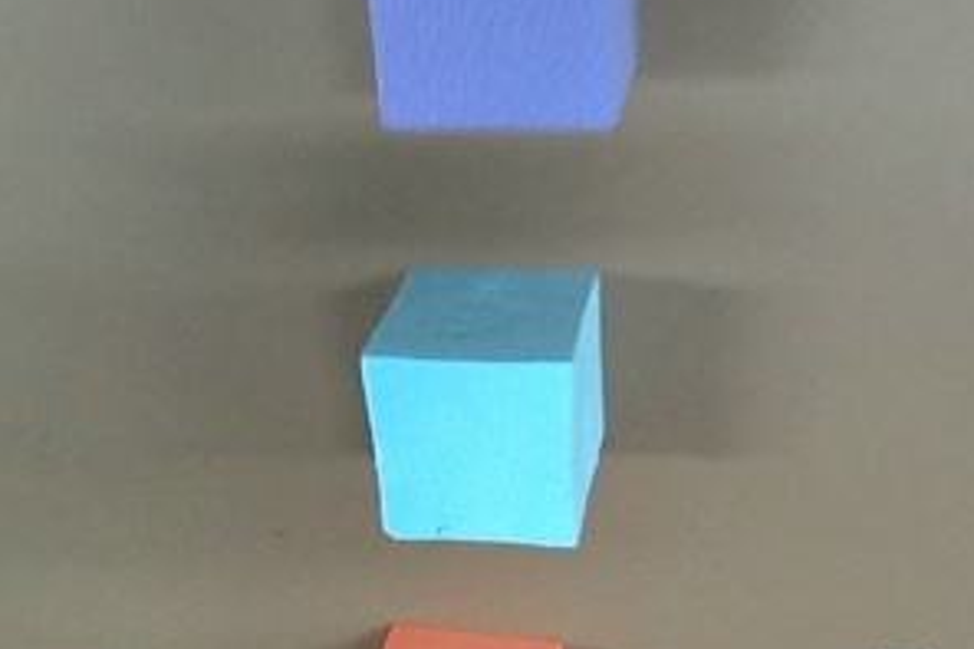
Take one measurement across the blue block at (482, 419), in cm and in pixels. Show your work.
True size ≈ 8.1 cm
Edge pixels: (482, 271), (482, 541)
Size in pixels = 541 - 271 = 270 px
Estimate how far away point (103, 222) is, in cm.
41.1
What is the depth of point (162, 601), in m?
0.47
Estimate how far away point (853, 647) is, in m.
0.43
